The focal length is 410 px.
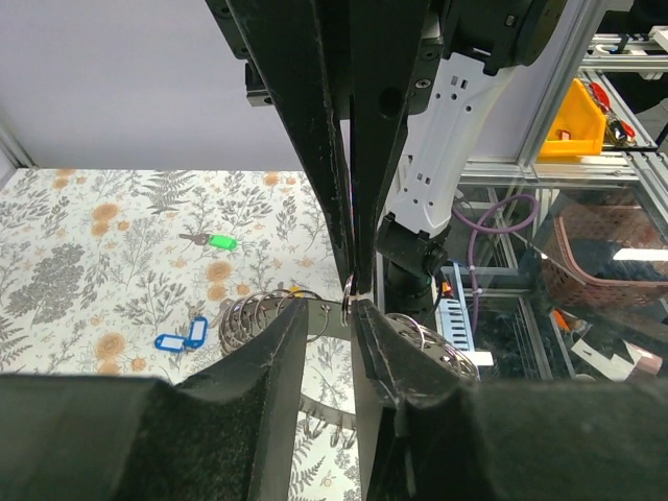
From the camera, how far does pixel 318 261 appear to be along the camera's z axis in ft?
2.127

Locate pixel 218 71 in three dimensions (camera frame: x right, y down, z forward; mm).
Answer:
(-202, -317, 693)

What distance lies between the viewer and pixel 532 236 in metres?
0.700

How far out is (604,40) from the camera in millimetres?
1112

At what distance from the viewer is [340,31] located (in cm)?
10.8

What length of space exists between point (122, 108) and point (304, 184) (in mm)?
367

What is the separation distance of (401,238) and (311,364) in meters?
0.204

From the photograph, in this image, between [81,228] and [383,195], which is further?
[81,228]

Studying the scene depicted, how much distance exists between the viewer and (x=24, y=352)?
0.553 meters

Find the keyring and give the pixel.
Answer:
(251, 311)

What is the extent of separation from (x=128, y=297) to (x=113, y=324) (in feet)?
0.149

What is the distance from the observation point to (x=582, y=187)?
2.575 ft

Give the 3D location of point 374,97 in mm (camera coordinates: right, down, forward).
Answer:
(11, -46, 118)

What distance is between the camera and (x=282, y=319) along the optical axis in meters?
0.117

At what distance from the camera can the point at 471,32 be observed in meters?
0.361

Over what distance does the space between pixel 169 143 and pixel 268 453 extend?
2.772ft

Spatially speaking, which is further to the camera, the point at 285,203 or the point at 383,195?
the point at 285,203

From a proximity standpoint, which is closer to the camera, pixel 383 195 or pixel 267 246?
pixel 383 195
